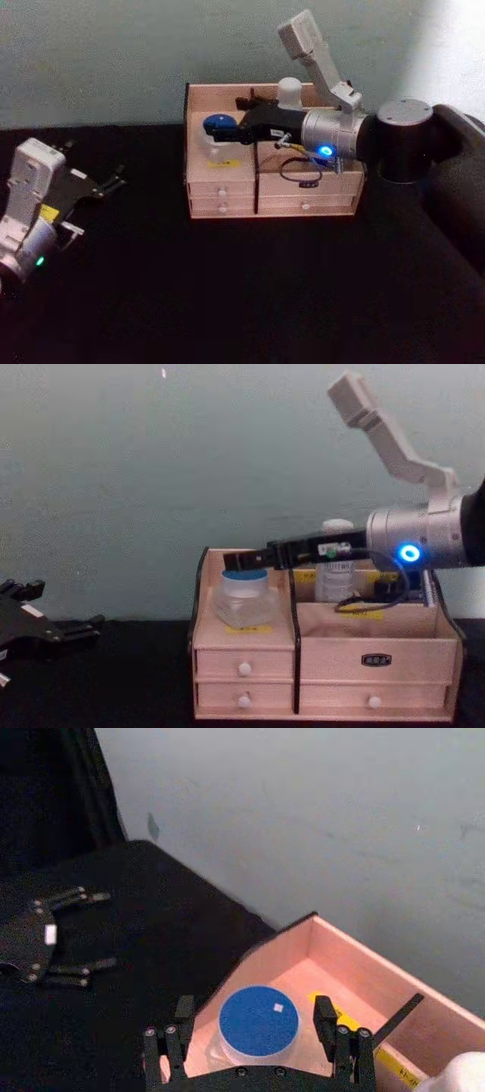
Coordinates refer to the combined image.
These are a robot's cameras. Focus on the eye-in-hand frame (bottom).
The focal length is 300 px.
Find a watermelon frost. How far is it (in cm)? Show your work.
Location: (258, 1023)
Edges: (219, 1025), (298, 1025)
Span in the image = 298 - 219 = 79 px
Physical span ~ 5.1 cm
Distance from the camera = focal length * physical span / span in the image = 300 * 5.1 / 79 = 19.4 cm
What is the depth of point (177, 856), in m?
0.68
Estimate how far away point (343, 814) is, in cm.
30.1
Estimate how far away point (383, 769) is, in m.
0.25
